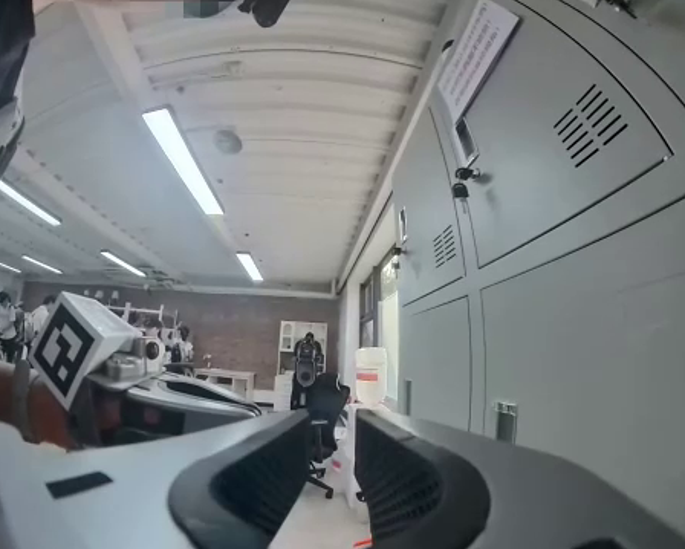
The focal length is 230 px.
Could you estimate how far the point at (x=204, y=265) is from the camera? [m] Tell me briefly.
The depth of the point at (x=204, y=265) is 4.19 metres.
Along the viewing direction, how far away is the point at (x=337, y=198)? [m] Tell me briefly.
The depth at the point at (x=337, y=198) is 2.45 metres.
Please determine how far apart the point at (x=375, y=175) and the point at (x=337, y=198) are. [m] Use a full sentence.
The distance of the point at (x=375, y=175) from the point at (x=337, y=198) is about 0.51 metres.
What's the camera's distance to the point at (x=210, y=165)? [m] Use a full sentence.
The estimated depth of the point at (x=210, y=165) from the camera is 1.91 metres.
Is the point at (x=237, y=97) nearer the camera than the point at (x=257, y=176), or is it the reverse? Use a full sentence.
Of the two, the point at (x=237, y=97) and the point at (x=257, y=176), the one nearest the camera is the point at (x=237, y=97).
Measure how far the point at (x=204, y=265) and the point at (x=210, y=165) are from each other. [m] Use a full sentence.
Measured point to point, the point at (x=204, y=265) and the point at (x=210, y=165) are 2.87 metres apart.
